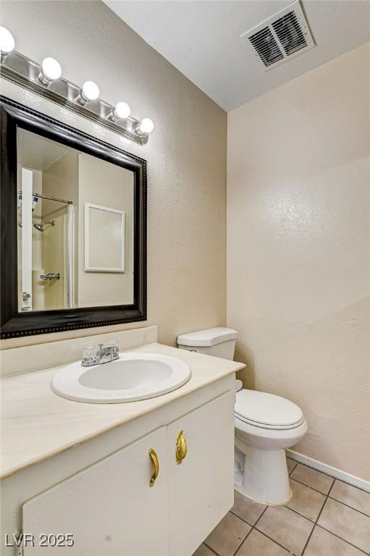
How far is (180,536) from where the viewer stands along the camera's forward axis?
0.88m

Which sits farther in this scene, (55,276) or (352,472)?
(352,472)

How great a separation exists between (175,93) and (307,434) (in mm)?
2247

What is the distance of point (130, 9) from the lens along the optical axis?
1294 millimetres

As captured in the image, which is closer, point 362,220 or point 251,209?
point 362,220

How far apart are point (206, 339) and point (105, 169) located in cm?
106

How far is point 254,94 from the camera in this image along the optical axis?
1.86 m

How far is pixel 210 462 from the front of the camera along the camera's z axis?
99 centimetres

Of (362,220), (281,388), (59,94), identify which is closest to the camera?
(59,94)

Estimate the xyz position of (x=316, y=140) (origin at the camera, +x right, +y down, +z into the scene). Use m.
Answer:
(0.80, -0.84, 1.64)

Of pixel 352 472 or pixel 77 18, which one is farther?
pixel 352 472

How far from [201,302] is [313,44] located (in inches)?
63.2

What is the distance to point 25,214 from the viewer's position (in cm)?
101

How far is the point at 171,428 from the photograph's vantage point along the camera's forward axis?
84 centimetres

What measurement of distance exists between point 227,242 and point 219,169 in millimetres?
539

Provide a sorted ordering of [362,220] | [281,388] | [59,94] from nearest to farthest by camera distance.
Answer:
1. [59,94]
2. [362,220]
3. [281,388]

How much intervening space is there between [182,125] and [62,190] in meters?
0.96

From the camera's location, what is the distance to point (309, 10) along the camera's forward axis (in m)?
1.30

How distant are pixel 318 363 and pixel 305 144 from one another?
4.46 ft

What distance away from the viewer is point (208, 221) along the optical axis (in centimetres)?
188

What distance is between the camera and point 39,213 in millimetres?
1043

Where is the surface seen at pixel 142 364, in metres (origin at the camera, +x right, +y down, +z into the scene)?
(-0.18, 0.37, 1.16)

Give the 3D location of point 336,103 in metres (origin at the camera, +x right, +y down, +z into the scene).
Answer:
(0.88, -1.02, 1.57)
